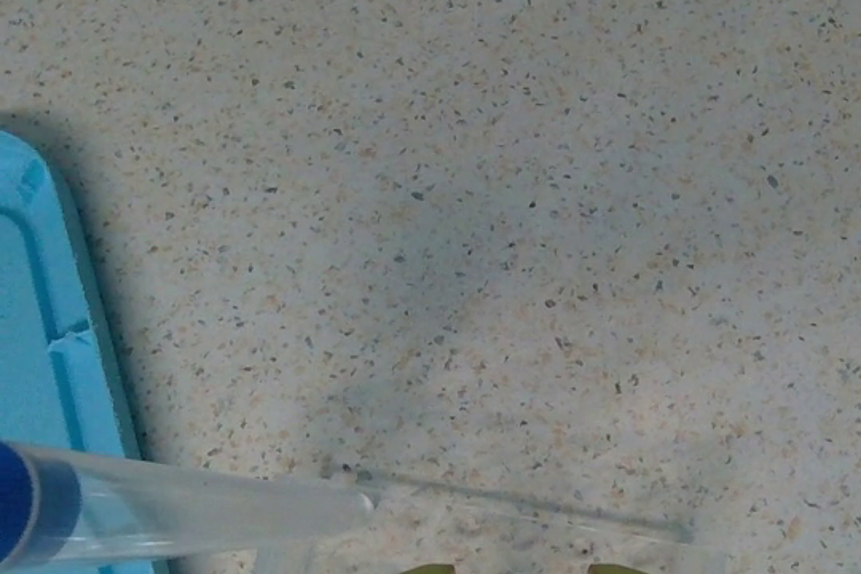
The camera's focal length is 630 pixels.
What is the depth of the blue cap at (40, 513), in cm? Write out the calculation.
Physical span: about 1.2 cm
Edges: (40, 458), (40, 562)
Apparent span = 562 - 458 = 104 px
Distance from the camera = focal length * physical span / apparent span = 630 * 1.2 / 104 = 7.3 cm
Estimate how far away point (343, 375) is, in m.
0.225
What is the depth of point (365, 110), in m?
0.248
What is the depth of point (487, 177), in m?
0.241
